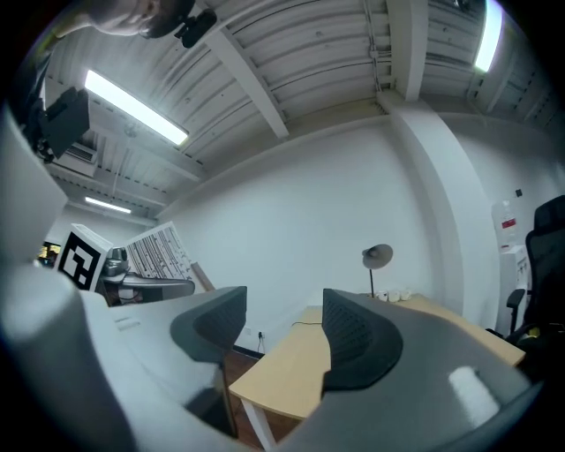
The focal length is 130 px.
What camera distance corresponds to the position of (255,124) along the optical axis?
1621 millimetres

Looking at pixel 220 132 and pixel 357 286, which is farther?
pixel 220 132

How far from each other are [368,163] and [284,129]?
40.42 inches

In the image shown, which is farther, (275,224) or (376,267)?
(275,224)

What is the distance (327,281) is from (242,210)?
1.307 m

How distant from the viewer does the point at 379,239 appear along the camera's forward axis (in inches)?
39.38

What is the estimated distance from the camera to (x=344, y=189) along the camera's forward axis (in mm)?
1210

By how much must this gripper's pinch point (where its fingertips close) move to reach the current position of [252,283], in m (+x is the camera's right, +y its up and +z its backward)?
(-0.360, -0.621, -1.329)

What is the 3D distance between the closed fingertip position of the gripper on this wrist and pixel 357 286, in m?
1.188

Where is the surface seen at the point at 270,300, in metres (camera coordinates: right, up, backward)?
(-0.144, -0.799, -1.300)

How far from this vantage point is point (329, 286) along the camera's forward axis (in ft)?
3.605

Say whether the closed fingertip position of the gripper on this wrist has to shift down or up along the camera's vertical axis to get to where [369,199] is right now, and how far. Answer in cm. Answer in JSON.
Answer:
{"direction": "up", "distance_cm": 27.9}

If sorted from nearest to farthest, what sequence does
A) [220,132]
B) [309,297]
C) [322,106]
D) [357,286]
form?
[357,286] < [309,297] < [322,106] < [220,132]

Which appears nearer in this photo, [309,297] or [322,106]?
[309,297]

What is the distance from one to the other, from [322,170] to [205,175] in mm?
2099

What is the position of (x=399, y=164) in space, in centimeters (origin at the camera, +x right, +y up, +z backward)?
(112.6, 58.9, -100.7)

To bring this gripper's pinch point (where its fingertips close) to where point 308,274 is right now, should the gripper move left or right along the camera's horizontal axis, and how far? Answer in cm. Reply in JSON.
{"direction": "right", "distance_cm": 23.4}

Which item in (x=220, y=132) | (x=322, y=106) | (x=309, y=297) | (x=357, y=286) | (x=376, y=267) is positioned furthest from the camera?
(x=220, y=132)

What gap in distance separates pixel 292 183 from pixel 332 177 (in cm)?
43.7

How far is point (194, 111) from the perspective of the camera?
1.231 meters

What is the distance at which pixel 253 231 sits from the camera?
1566mm

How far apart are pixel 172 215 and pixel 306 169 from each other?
335.9 centimetres

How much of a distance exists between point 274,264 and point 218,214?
1195mm

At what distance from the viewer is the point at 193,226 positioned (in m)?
2.191

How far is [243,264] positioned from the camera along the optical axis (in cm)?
154.0

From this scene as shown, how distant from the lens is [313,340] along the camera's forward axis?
56.5 centimetres

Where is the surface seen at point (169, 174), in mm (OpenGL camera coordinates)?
(-2505, 1107, -2314)
